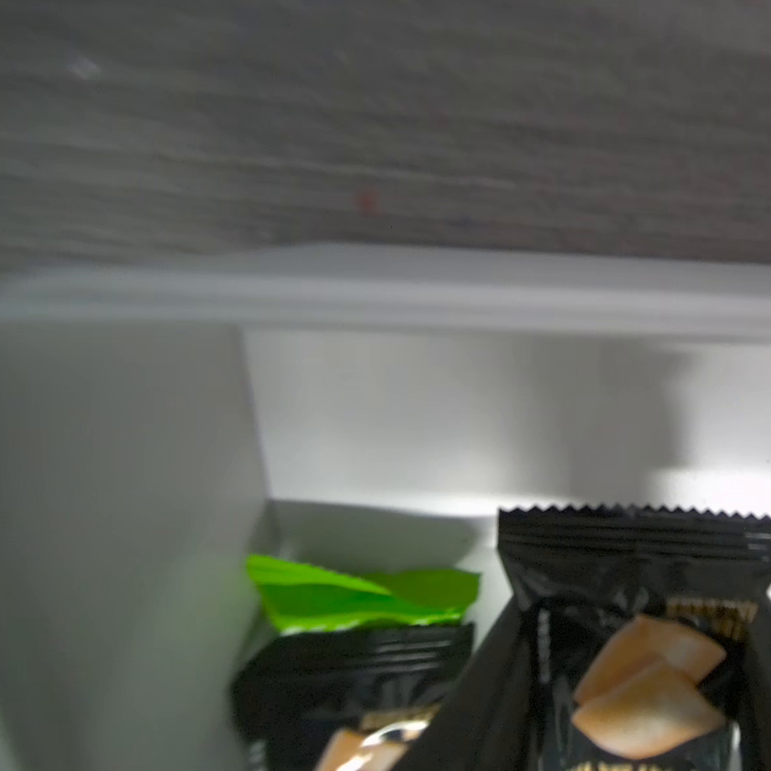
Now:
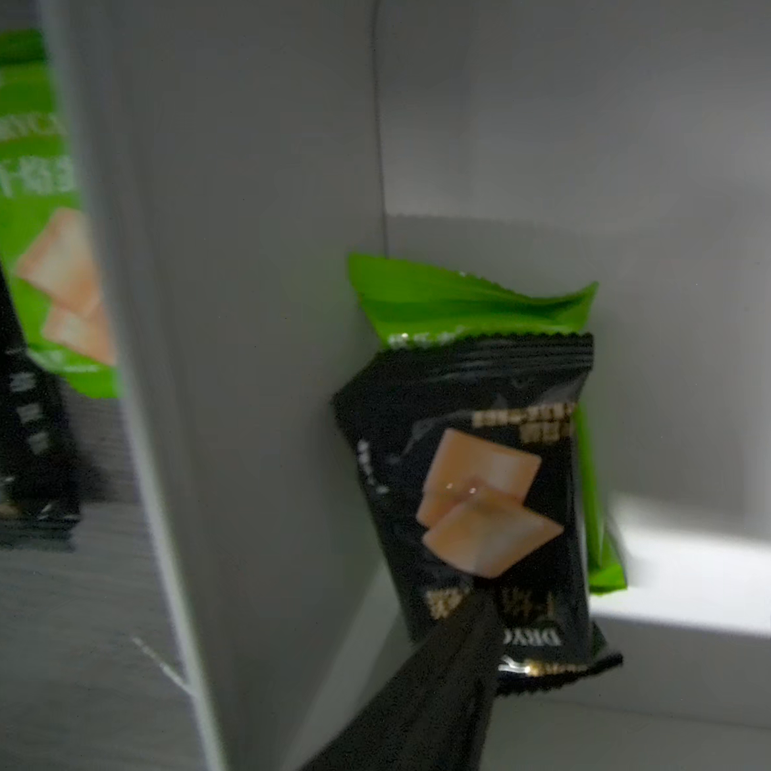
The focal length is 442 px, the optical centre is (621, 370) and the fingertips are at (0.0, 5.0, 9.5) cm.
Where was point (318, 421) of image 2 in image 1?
[217, 716]
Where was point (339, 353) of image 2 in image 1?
[238, 647]
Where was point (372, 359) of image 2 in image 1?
[271, 643]
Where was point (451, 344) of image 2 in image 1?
[347, 635]
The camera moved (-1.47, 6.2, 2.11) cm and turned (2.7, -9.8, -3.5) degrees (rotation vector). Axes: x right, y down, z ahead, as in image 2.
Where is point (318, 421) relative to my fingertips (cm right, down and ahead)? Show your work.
Match in image 1: (217, 716)
Lens distortion: small, but non-square pixels can throw off triangulation
Estimated depth ~ 8.6 cm
Right of the camera = (x - centre x) * depth / focal length = (318 - 621) * 8.6 / 442 = -5.9 cm
Down from the camera = (y - centre y) * depth / focal length = (421 - 370) * 8.6 / 442 = 1.0 cm
Offset = (right, down, depth) - fingertips = (-5.9, 1.0, 8.6) - (0.0, 5.0, 9.5) = (-5.9, -4.0, -0.9) cm
Would the fingertips close on that exact spot? no
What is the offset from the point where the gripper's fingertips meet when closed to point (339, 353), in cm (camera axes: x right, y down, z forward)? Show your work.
Match in image 1: (238, 647)
Lens distortion: small
With the camera's turn undone = (238, 647) rotated by (-2.7, 9.8, 3.5) degrees = (332, 621)
Disparity in y = 621 - 353 = 268 px
Pixels from centre = 621 - 370 = 251 px
Depth = (focal length * move down - pixels from centre * move ahead) / disparity = (442 * 6.2 - 251 * 2.11) / 268 = (2740.4 - 529.61) / 268 = 2210.79 / 268 = 8.2 cm
Right of the camera = (x - centre x) * depth / focal length = (339 - 621) * 8.2 / 442 = -5.2 cm
Down from the camera = (y - centre y) * depth / focal length = (353 - 370) * 8.2 / 442 = -0.3 cm
Offset = (right, down, depth) - fingertips = (-5.2, -0.3, 8.2) - (0.0, 5.0, 9.5) = (-5.2, -5.3, -1.3) cm
Would the fingertips close on that exact spot? no
